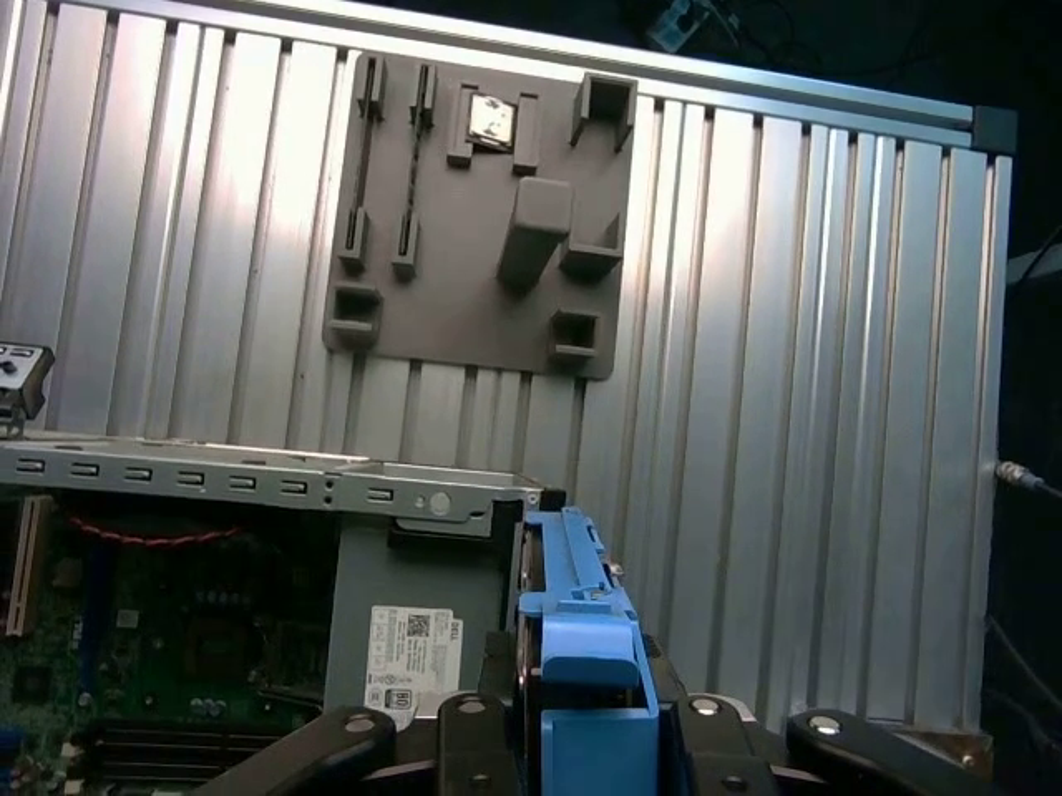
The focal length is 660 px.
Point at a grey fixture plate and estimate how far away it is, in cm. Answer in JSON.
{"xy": [475, 216], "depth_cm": 46.9}
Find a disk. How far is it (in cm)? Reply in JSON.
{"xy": [573, 616], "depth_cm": 12.3}
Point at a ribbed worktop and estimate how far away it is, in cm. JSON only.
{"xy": [797, 330], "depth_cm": 50.0}
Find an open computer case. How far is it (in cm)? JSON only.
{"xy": [251, 475], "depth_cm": 28.5}
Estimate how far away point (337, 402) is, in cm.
45.8
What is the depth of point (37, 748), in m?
0.410
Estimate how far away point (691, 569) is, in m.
0.479
